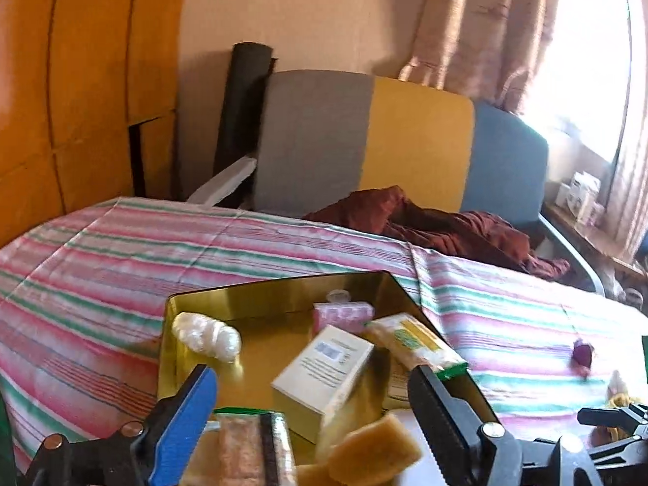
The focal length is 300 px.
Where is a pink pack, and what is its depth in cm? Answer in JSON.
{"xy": [343, 318], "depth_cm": 33.4}
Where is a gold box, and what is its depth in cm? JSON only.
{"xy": [257, 343], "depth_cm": 33.7}
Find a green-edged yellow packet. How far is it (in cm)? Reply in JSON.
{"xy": [412, 340], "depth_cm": 28.2}
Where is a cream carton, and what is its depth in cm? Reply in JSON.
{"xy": [324, 374], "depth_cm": 24.5}
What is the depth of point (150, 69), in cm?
85.1
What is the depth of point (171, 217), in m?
0.574
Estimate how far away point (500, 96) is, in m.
0.855
